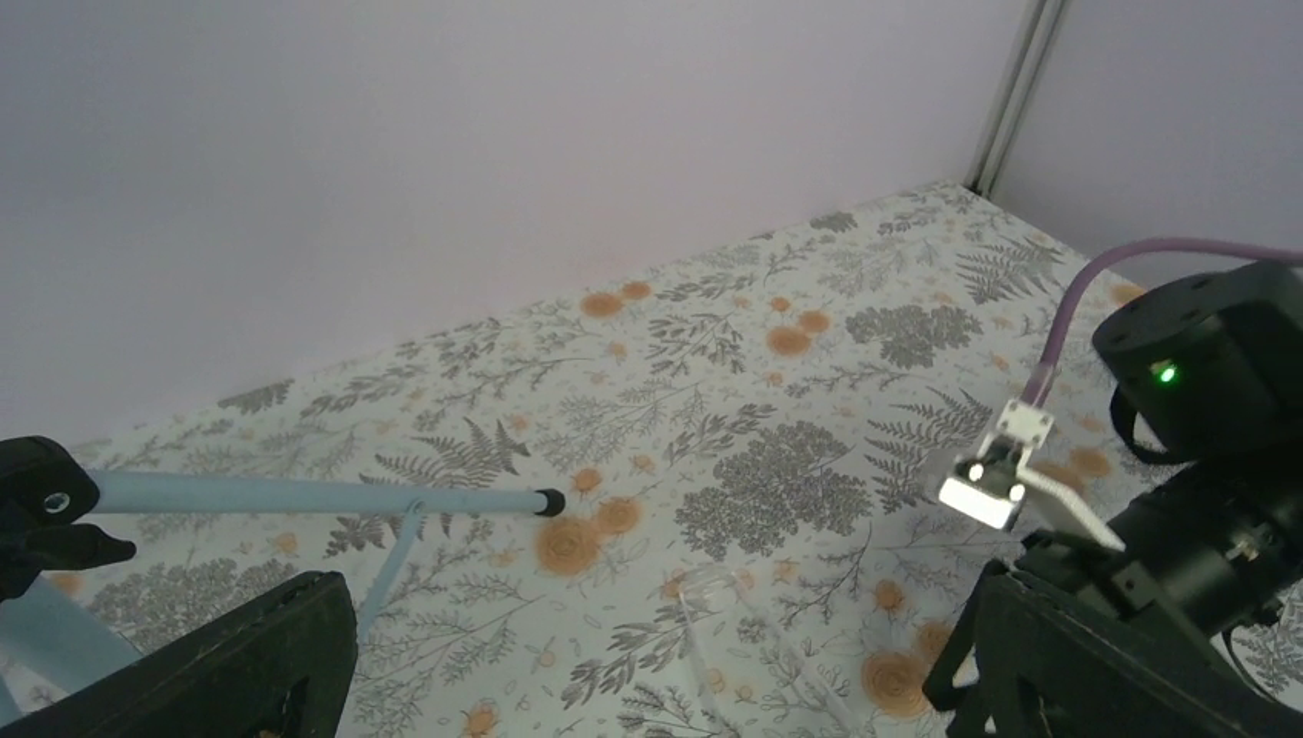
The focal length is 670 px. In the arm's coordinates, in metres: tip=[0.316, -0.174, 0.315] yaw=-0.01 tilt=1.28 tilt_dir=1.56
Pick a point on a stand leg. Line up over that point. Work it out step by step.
Stand leg: at (56, 638)
Going straight down, the gripper lands: below the image
Error right in the image ≈ -0.181 m
Error up in the image ≈ 0.043 m
Image right, in the arm's axes = (cos(yaw), sin(yaw)) = (cos(-0.01), sin(-0.01)) = (1.000, -0.010)
Image up, in the arm's axes = (-sin(yaw), cos(yaw)) = (0.010, 1.000)
Move = error right · image right + error up · image up = -0.181 · (1.000, -0.010) + 0.043 · (0.010, 1.000) = (-0.181, 0.045) m
New position = tip + move = (0.316, -0.174) + (-0.181, 0.045) = (0.135, -0.129) m
Distance to move = √((-0.181)² + 0.045²) = 0.187 m
Already lined up (within 0.02 m)? 0.187 ≥ 0.02, so no
